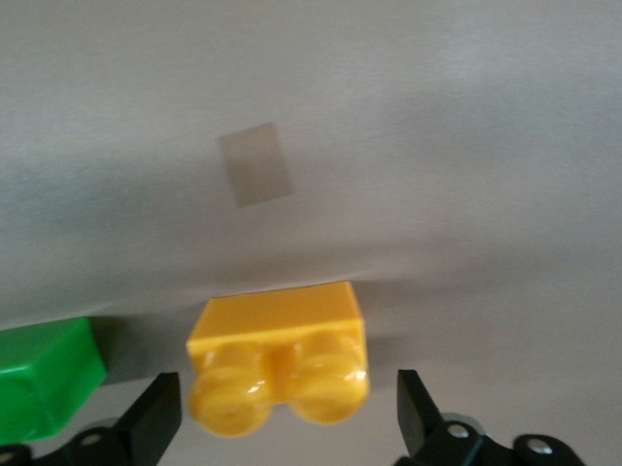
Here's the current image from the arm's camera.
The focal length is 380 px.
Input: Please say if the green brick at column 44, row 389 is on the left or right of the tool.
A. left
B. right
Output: A. left
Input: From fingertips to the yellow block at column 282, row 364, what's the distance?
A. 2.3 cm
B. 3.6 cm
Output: B. 3.6 cm
